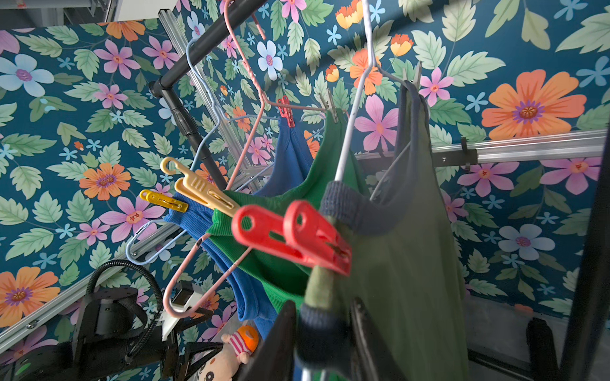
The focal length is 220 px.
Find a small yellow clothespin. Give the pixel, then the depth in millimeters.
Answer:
[164,200], 299 millimeters

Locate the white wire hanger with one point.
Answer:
[347,143]

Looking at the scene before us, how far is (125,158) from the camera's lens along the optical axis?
66.8 centimetres

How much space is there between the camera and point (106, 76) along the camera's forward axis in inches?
24.83

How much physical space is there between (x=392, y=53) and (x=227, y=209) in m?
0.396

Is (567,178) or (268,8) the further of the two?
(268,8)

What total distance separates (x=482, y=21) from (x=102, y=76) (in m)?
0.878

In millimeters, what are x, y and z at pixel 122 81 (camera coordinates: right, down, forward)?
(-523, -293, 655)

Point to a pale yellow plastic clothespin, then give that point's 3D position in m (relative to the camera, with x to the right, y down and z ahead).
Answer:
(202, 192), at (-0.087, 0.002, 0.195)

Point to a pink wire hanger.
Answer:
[254, 126]

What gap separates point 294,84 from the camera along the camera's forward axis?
566 mm

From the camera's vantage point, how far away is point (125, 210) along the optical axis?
2.197ft

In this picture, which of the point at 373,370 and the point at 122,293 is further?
the point at 122,293

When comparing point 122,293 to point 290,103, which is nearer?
point 122,293

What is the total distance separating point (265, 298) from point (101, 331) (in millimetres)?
264

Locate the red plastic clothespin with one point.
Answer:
(291, 238)

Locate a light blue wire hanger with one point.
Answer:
(128, 246)

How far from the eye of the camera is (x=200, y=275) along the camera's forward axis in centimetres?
82.6

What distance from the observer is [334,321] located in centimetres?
7.9

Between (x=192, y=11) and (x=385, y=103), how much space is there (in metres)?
0.620

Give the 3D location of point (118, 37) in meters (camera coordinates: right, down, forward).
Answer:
(-0.527, -0.405, 0.645)

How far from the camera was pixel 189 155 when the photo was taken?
78.5cm

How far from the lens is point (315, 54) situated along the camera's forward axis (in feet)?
1.605
